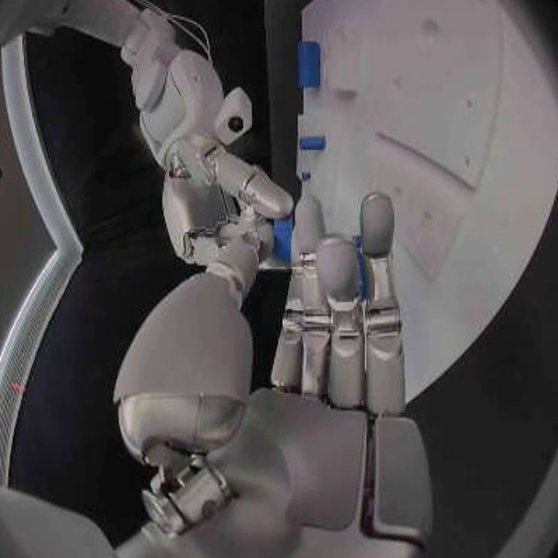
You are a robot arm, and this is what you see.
Could you estimate how far the surface at (104,217) is from the camera?
Answer:
The range from the camera to the surface at (104,217) is 48.2 in.
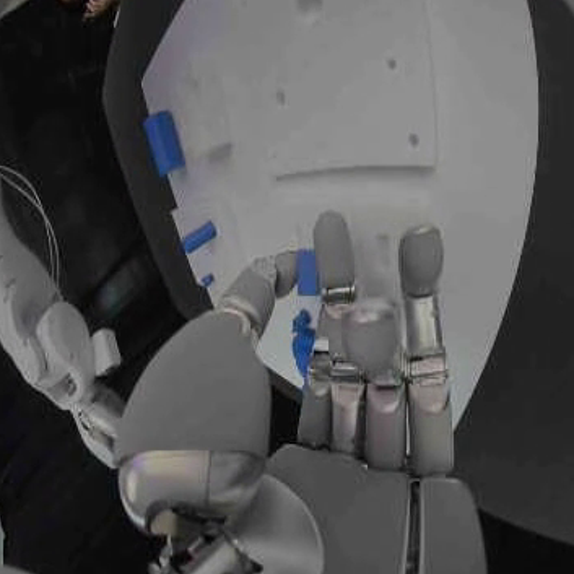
Could you estimate how far the surface at (369,285) is from the camera?
Answer:
The range from the camera to the surface at (369,285) is 5.7 in.
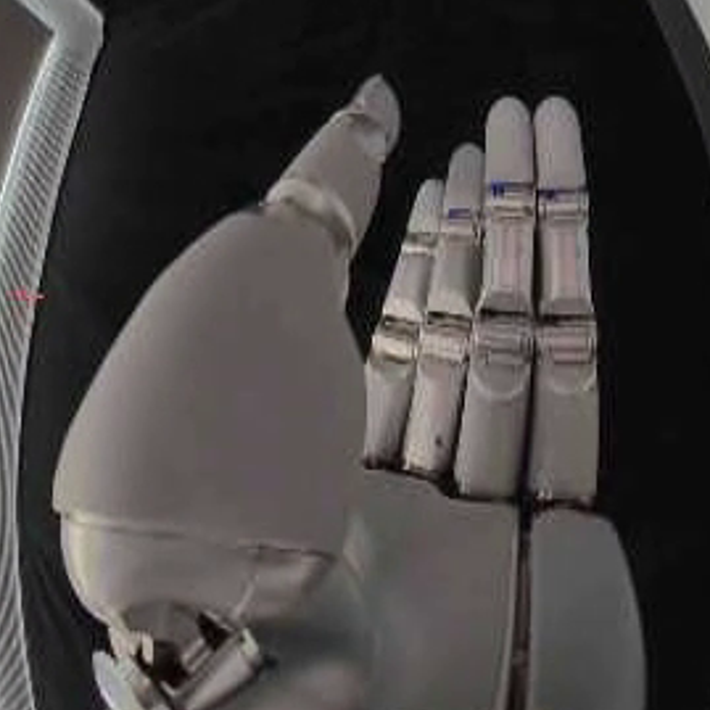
Could you estimate how far the surface at (141,154) is from the camera?
Answer:
The range from the camera to the surface at (141,154) is 36.1 in.
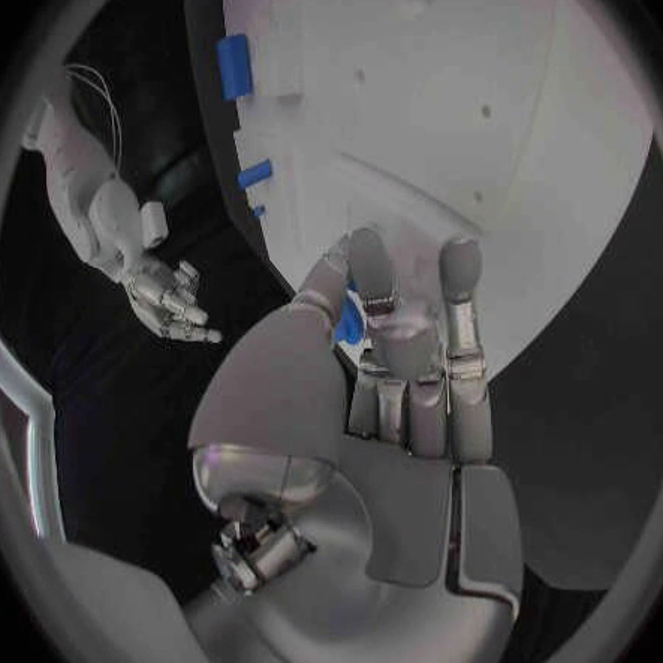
Could you estimate how far the surface at (235,267) is from the camera?
Answer:
The range from the camera to the surface at (235,267) is 39.1 in.
